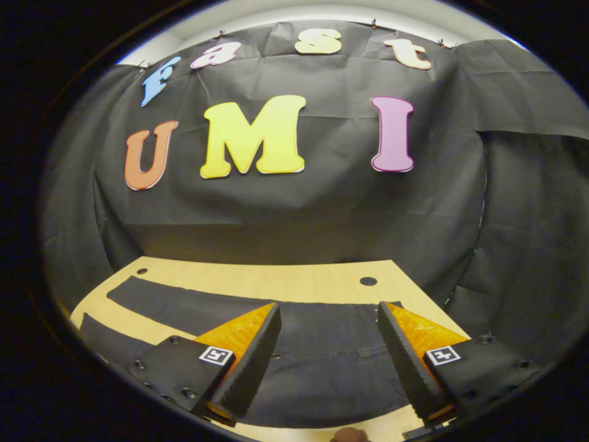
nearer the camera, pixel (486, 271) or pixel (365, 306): pixel (365, 306)
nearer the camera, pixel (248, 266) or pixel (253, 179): pixel (253, 179)
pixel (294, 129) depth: 22.5 inches
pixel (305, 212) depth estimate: 24.8 inches
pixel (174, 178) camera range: 24.6 inches
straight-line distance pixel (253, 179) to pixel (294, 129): 8.7 inches
